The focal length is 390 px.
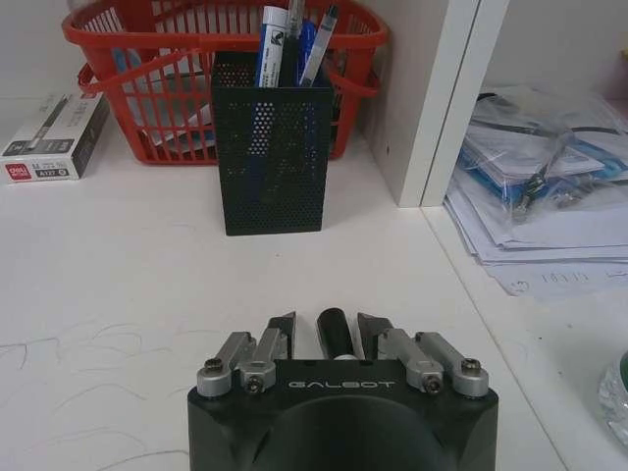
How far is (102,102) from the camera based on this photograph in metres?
0.407

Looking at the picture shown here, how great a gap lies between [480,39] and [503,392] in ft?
0.671

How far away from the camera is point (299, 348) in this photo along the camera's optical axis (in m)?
0.216

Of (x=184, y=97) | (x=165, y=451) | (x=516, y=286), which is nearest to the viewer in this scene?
(x=165, y=451)

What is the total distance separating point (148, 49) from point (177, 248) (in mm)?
142

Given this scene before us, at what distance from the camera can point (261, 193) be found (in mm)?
262

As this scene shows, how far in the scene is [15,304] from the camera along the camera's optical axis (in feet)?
0.747

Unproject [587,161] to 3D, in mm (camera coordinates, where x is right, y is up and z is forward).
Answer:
(239, 67, 330)

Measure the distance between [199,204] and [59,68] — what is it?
0.281 metres

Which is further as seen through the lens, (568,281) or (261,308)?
(568,281)

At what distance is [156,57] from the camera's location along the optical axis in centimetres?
27.0

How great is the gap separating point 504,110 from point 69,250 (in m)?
0.408

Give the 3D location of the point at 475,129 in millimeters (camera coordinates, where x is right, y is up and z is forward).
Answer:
(141, 94, 329)

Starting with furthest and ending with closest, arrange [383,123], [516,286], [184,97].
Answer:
[383,123] → [184,97] → [516,286]

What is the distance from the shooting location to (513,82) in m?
0.507

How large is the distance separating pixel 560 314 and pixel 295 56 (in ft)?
0.793

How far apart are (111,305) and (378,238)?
186 millimetres

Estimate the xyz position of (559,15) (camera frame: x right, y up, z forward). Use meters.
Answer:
(0.299, 0.269, 0.458)

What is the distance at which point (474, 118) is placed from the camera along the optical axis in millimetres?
349

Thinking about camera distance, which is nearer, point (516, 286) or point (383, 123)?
point (516, 286)

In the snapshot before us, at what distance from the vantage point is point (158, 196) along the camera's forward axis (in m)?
0.315

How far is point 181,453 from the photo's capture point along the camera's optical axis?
17.3cm
